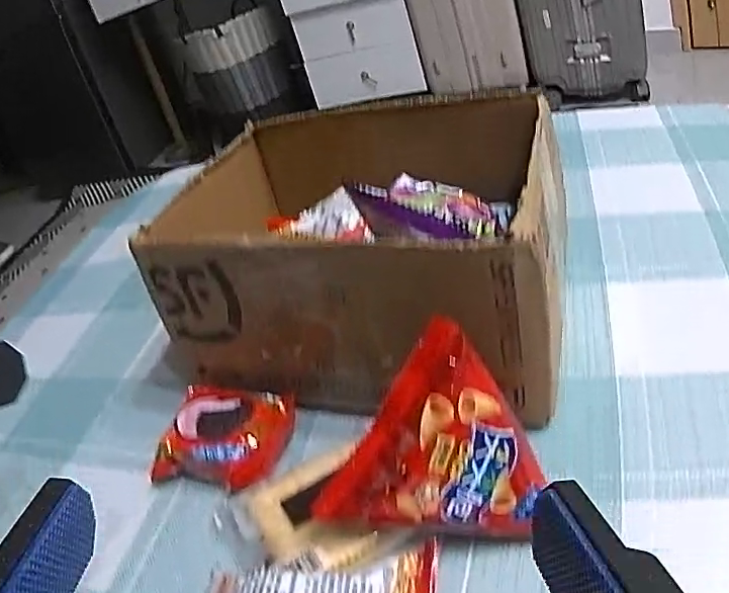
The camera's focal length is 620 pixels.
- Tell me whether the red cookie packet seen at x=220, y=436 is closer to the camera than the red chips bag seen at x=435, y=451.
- no
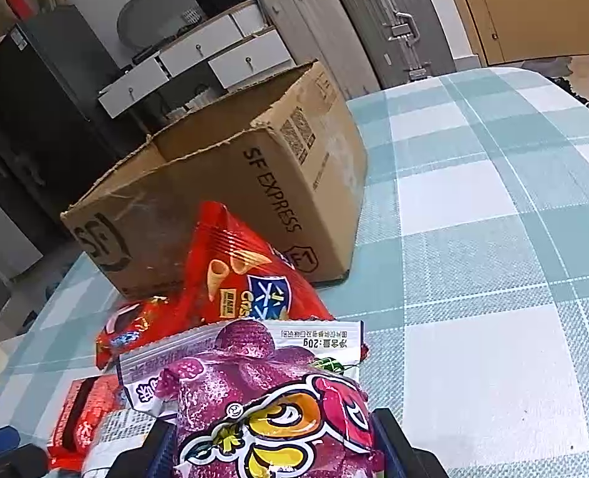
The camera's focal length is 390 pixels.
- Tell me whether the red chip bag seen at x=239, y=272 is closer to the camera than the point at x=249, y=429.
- no
